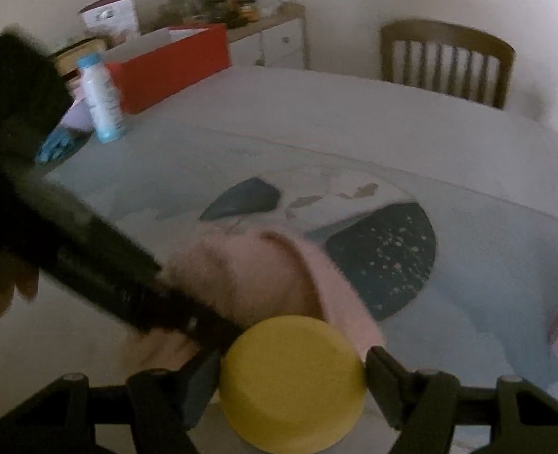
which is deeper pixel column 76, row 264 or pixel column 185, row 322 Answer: pixel column 185, row 322
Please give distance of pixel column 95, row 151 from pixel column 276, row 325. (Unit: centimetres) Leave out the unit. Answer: 58.6
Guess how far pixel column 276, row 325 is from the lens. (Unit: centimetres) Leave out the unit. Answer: 13.4
